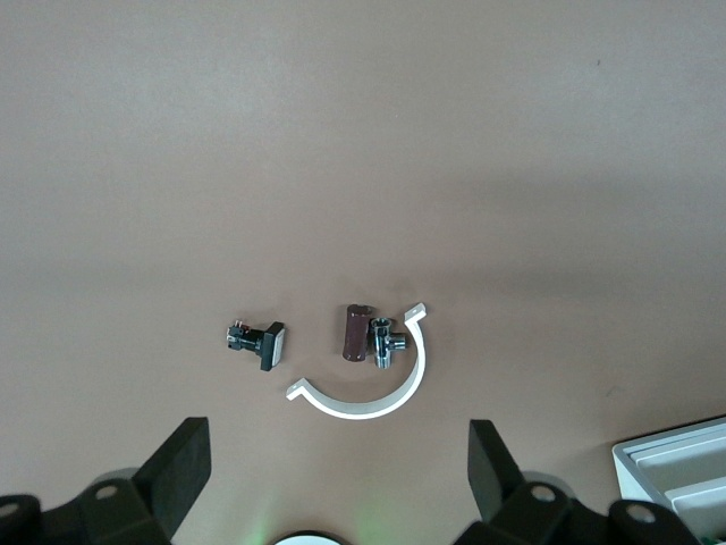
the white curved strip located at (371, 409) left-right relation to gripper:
Right.
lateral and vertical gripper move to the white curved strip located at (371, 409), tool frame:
1.6 cm right; 13.3 cm down.
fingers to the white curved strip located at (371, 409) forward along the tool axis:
36.8 cm.
